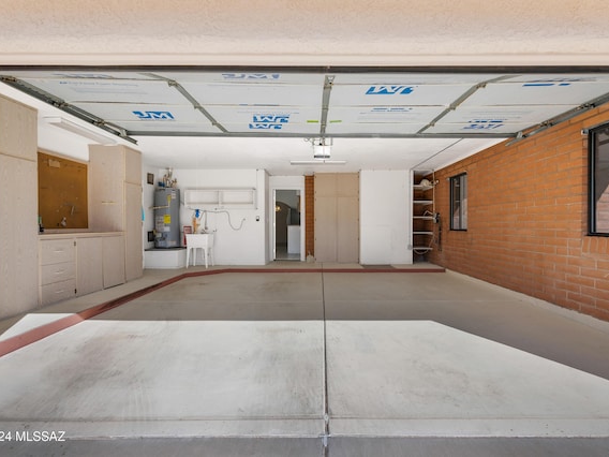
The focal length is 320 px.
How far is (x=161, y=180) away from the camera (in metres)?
8.37

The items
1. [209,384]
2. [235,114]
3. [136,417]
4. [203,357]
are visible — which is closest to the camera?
[136,417]

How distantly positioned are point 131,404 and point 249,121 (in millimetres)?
3485

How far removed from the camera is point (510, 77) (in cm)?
283

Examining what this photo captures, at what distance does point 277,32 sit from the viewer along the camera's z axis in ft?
4.93

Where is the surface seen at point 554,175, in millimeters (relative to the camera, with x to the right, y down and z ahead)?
(3185, -676, 3928)

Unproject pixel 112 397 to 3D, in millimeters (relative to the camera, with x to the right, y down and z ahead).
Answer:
(-1222, 1075, 2076)

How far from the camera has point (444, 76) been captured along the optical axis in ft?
8.97

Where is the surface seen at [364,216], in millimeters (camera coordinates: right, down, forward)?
(1587, -330, 8383)

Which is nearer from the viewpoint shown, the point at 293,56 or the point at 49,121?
the point at 293,56

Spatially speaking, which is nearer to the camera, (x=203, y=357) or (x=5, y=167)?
(x=203, y=357)

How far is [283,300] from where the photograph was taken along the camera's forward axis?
183 inches

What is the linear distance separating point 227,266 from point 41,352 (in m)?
5.22

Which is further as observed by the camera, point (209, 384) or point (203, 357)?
point (203, 357)

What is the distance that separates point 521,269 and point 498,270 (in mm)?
629

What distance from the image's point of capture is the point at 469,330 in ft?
10.6

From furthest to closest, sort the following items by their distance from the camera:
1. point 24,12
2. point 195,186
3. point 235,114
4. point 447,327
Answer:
point 195,186 → point 235,114 → point 447,327 → point 24,12

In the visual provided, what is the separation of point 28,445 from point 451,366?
265 cm

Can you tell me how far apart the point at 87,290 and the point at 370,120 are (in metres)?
4.83

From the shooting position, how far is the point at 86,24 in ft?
4.89

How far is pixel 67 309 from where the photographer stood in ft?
13.1

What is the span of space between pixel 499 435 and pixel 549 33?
79.0 inches

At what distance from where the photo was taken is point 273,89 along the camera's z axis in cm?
324
